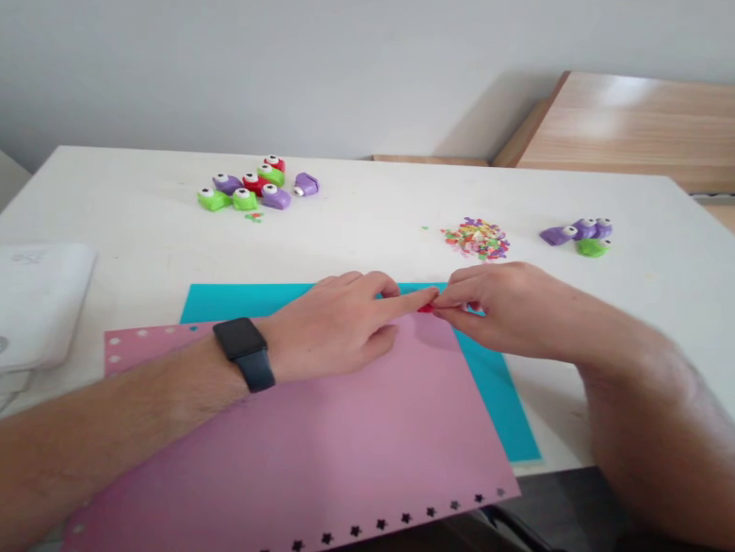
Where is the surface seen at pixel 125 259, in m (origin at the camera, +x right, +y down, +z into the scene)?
(-0.245, -0.022, 0.293)

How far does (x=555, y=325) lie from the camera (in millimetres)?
184

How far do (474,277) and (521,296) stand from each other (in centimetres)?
4.1

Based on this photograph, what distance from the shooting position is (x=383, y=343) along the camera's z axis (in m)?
0.251

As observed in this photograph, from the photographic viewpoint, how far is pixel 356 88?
835mm

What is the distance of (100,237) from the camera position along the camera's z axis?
303 millimetres

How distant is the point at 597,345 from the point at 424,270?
0.618 ft

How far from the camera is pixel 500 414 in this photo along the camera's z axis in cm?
25.5

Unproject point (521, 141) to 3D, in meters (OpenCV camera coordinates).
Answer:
(0.428, -0.494, 0.821)

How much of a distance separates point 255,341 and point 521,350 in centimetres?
17.2

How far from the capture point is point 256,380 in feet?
0.594

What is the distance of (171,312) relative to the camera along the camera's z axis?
26.9 cm

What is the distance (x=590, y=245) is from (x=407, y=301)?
0.990 ft

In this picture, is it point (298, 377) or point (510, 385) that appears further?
point (510, 385)

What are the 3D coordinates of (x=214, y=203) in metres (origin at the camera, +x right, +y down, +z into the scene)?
(-0.179, -0.112, 0.340)

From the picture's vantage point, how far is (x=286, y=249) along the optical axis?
1.089 feet

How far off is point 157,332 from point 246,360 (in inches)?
5.00

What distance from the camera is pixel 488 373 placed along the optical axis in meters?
0.274

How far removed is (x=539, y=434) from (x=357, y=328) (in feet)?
0.671
